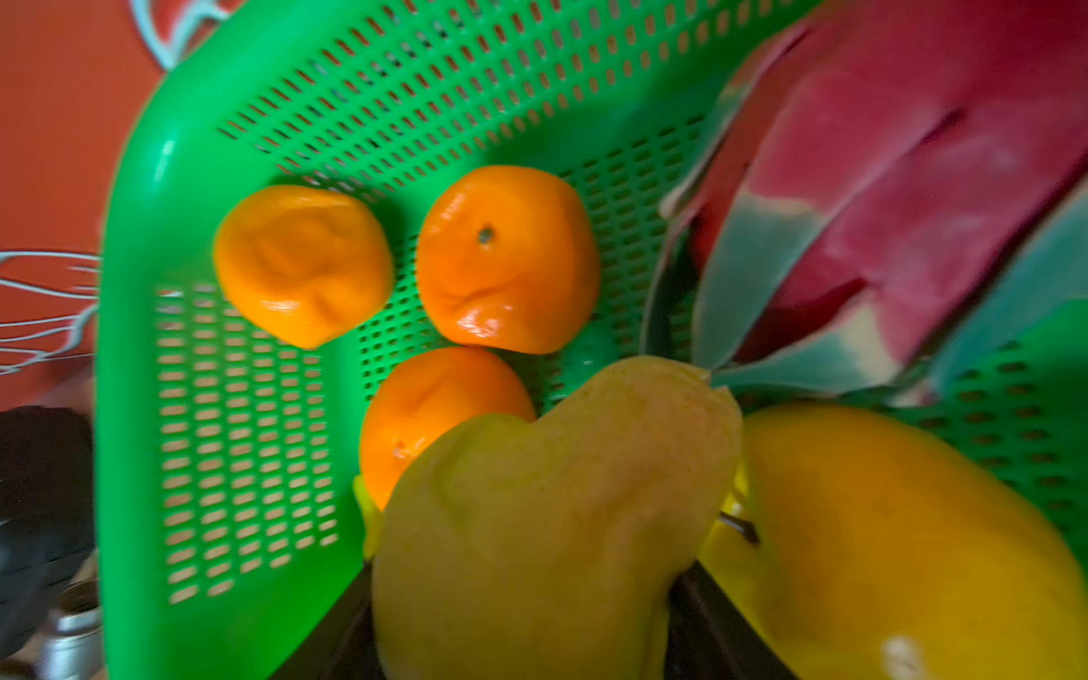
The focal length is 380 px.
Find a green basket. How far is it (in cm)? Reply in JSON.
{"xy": [357, 97], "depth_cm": 15.7}
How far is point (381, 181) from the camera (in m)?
0.199
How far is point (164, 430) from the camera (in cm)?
16.8
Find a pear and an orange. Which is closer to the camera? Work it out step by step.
Pear: at (549, 522), depth ≈ 6.7 cm
Orange: at (508, 265), depth ≈ 13.8 cm
Comparison: 6.7 < 13.8
Closer to the camera: pear
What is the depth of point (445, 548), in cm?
6.6
